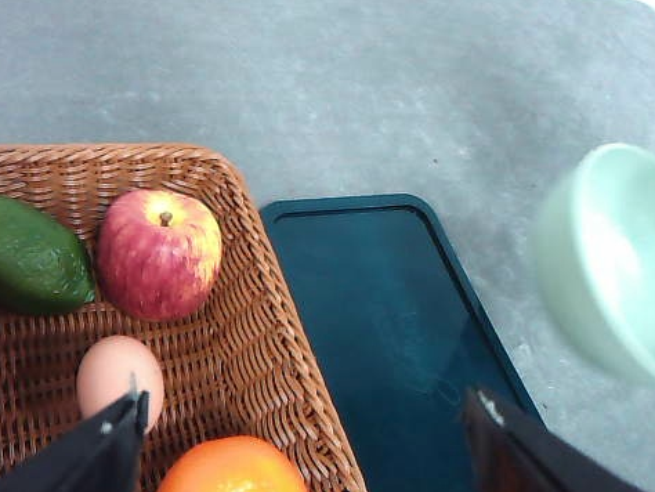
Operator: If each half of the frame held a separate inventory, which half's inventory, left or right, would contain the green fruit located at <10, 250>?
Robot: left
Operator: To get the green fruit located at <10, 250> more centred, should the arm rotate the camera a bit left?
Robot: yes
